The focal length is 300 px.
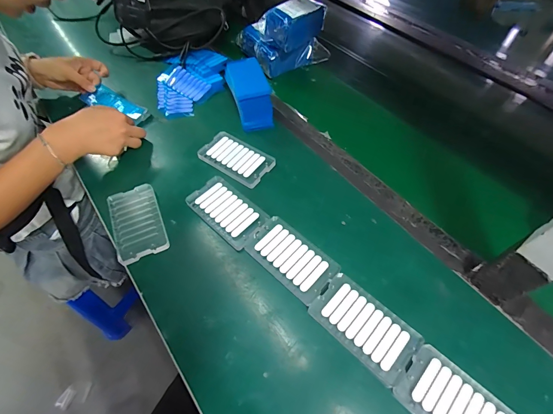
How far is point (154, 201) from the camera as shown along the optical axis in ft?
1.54

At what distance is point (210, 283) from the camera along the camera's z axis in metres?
0.40

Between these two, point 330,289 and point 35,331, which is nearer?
point 330,289

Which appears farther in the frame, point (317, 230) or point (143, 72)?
point (143, 72)

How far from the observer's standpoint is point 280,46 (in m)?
0.60

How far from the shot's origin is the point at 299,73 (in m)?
0.79

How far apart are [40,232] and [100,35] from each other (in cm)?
48.9

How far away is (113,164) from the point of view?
21.15 inches

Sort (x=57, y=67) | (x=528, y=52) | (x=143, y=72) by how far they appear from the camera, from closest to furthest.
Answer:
1. (x=57, y=67)
2. (x=143, y=72)
3. (x=528, y=52)

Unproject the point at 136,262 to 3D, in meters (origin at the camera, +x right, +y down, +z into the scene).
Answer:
(-0.195, 0.077, 0.418)

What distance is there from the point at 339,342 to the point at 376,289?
8.7 centimetres

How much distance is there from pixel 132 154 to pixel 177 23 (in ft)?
1.18

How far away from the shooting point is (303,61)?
2.234ft

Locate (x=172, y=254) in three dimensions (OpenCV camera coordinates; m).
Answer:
(-0.147, 0.067, 0.424)

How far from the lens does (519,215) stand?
431 millimetres

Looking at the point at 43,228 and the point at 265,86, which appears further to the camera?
the point at 43,228

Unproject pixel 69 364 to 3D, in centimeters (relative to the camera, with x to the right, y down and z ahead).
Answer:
(-70.5, 53.9, 102.1)

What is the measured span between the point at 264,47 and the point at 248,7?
0.21m

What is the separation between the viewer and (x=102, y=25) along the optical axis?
0.73 meters

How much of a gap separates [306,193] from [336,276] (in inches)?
5.66

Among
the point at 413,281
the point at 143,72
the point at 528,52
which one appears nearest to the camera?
the point at 413,281

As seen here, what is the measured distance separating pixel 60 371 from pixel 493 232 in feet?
4.35

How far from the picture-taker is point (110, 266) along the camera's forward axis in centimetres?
75.7
